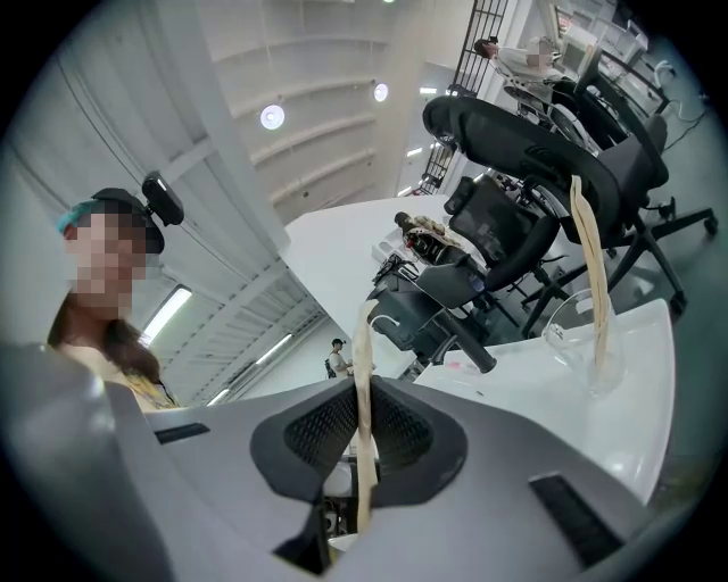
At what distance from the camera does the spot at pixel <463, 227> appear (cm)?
121.5 cm, roughly.
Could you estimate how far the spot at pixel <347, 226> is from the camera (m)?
Around 3.121 m.
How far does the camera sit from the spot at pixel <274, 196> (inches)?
It's 176.3 in away.
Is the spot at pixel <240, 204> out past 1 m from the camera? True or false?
true
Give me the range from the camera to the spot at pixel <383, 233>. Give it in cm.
I'd estimate 298.9 cm.
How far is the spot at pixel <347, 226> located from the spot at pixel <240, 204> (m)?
Around 1.992 m.
